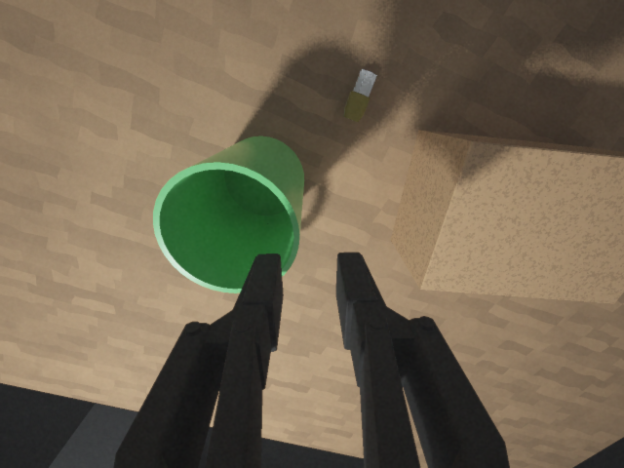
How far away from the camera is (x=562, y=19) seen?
182 millimetres

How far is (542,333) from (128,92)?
493 millimetres

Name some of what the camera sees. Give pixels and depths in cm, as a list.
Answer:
- box (513, 218): 16.2 cm
- plug (360, 96): 19.1 cm
- mug (232, 213): 21.8 cm

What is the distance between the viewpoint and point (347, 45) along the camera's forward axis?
0.188 metres

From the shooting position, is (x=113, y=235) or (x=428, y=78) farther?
(x=113, y=235)

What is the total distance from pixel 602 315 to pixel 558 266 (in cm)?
22.2

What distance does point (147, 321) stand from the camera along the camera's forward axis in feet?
0.994

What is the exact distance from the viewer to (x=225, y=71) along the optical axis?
194 millimetres

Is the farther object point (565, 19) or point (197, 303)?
point (197, 303)

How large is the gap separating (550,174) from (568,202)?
0.082ft

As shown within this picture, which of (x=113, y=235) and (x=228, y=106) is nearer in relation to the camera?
(x=228, y=106)

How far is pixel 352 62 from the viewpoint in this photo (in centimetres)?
19.2

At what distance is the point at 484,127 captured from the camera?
0.212m

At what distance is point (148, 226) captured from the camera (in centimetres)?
25.0

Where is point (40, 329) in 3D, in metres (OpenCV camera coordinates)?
(-0.321, 0.112, 0.307)

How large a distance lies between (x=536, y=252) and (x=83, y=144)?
35.3 centimetres

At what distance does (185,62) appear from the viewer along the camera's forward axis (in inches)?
7.55

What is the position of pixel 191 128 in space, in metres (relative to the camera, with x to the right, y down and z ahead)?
(-0.098, -0.086, 0.211)
